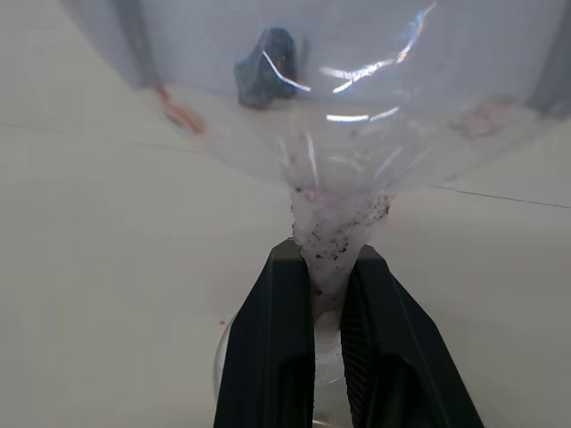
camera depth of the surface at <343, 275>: 74 mm.
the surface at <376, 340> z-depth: 61 mm.
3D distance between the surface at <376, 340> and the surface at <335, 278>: 16 mm.
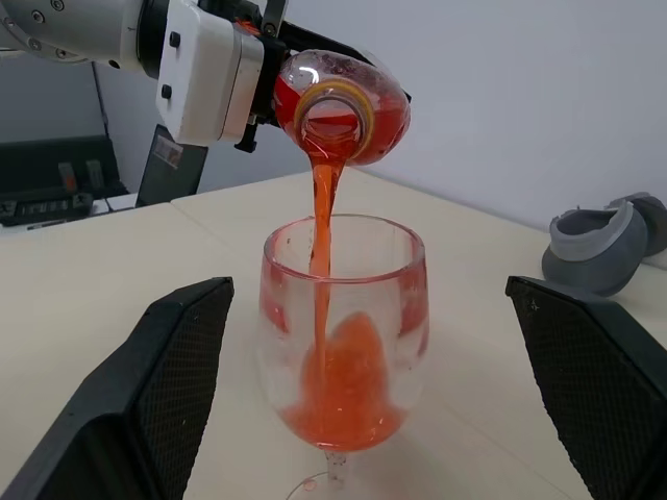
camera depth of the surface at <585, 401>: 74 mm.
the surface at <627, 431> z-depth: 64 mm.
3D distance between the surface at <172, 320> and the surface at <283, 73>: 125 mm.
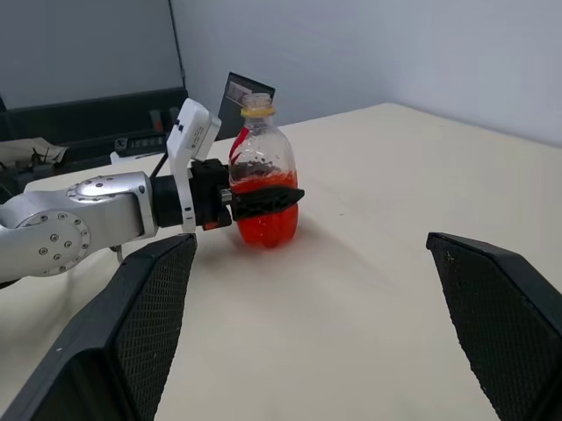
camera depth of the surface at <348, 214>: 439 mm.
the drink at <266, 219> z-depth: 364 mm.
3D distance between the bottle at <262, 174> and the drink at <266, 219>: 50 mm.
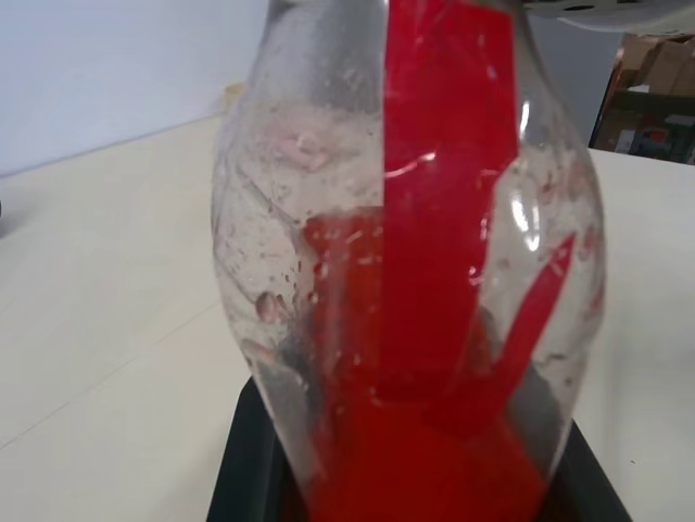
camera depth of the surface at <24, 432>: 237 mm.
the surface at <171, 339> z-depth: 297 mm.
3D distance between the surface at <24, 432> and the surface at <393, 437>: 268 mm.
